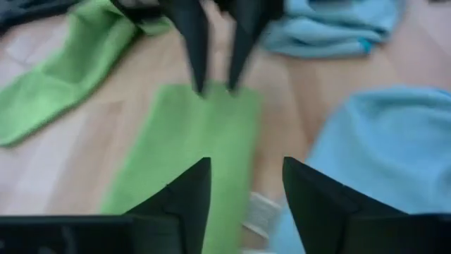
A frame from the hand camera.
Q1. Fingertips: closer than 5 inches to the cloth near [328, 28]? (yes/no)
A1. No.

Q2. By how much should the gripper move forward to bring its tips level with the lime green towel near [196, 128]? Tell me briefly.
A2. About 4.3 inches along the axis.

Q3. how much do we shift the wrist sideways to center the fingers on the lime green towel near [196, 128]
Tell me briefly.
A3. Around 1.6 inches left.

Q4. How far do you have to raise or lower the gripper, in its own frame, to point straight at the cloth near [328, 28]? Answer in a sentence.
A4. Go 2.8 inches up.

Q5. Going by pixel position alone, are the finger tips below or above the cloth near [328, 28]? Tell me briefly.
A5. In the picture, the finger tips are below the cloth near [328, 28].

